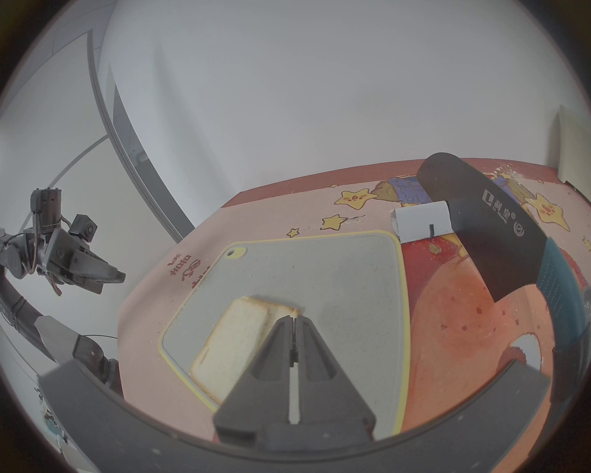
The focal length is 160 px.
The point at (249, 231) is at a depth of 11.5 in.
The camera depth at the point at (408, 224) is 5.2 in.
The point at (289, 101) lies at roughly 12.5 in from the camera.
The estimated depth of the point at (357, 156) from the camera is 13.4 in.
The range from the camera to the point at (390, 288) is 4.3 in.
Measured in 3D, the distance from the point at (390, 288) to the point at (357, 156) is 13.2 in.
